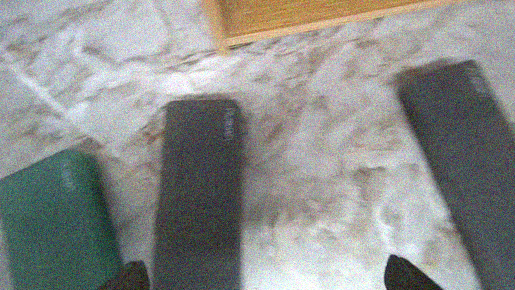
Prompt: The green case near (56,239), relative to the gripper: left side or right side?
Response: left

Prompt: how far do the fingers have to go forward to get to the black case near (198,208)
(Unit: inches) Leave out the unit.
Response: 3.5

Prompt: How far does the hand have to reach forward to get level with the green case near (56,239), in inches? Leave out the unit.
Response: 3.0

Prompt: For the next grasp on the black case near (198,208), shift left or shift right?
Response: left

